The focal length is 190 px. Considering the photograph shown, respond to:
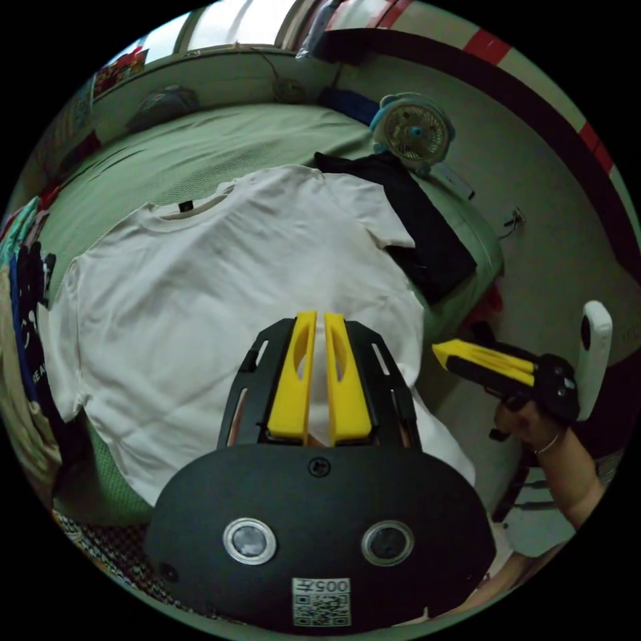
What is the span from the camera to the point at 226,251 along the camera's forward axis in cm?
27.2

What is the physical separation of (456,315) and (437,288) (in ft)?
0.40

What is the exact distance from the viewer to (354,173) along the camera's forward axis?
398 millimetres

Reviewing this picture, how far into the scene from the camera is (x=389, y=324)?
30.7 centimetres

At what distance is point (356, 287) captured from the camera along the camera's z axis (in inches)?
12.18

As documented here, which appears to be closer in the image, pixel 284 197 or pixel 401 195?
pixel 284 197

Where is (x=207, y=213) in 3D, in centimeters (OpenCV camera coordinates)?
(-21.8, -21.2, 27.2)

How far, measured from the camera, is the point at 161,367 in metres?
0.20

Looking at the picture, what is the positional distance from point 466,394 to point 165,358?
5.223ft

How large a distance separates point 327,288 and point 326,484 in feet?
0.89

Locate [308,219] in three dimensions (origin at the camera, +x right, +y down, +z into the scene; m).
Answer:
(-0.029, -0.207, 0.328)

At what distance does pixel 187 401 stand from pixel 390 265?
40.9cm

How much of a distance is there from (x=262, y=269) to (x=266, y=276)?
0.048ft

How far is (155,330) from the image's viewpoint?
20.6 cm

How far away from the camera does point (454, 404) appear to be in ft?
3.40

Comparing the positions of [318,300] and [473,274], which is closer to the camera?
[318,300]

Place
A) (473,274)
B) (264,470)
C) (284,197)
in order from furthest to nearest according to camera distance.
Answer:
(473,274) → (284,197) → (264,470)

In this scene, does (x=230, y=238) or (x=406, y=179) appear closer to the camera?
(x=230, y=238)

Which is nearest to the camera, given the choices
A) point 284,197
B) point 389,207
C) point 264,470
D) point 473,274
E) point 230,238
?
point 264,470

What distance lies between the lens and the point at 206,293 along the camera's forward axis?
9.69 inches

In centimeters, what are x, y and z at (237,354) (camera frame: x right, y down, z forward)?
(-11.5, 3.7, 23.4)

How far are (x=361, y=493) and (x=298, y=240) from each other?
34.3 cm

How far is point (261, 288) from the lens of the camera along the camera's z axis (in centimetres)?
27.2
